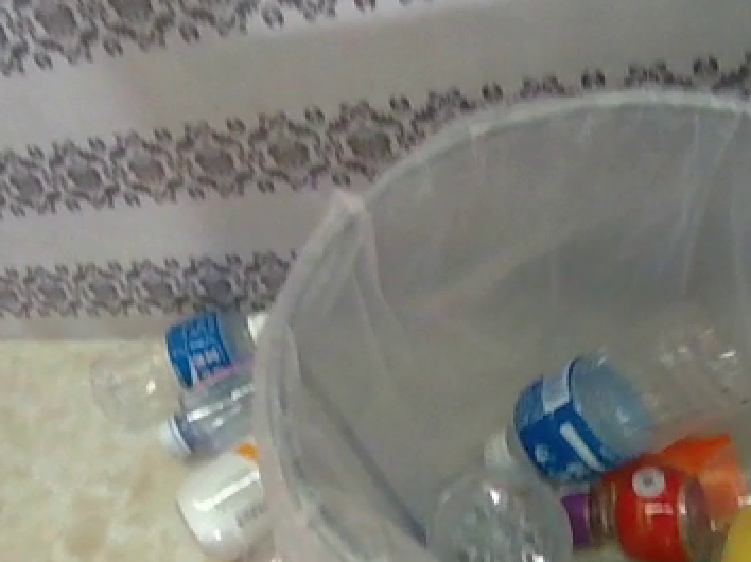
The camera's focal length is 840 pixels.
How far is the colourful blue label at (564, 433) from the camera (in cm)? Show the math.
Actual size ≈ 5.8 cm
Endpoints: (543, 378), (583, 479)
Size in pixels = √((583 − 543)² + (479 − 378)²) = 109 px
Distance = focal length × actual size / size in pixels = 840 × 5.8 / 109 = 44.7 cm
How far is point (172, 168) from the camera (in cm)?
63.1
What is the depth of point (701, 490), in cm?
44.9
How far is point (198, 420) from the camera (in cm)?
66.1
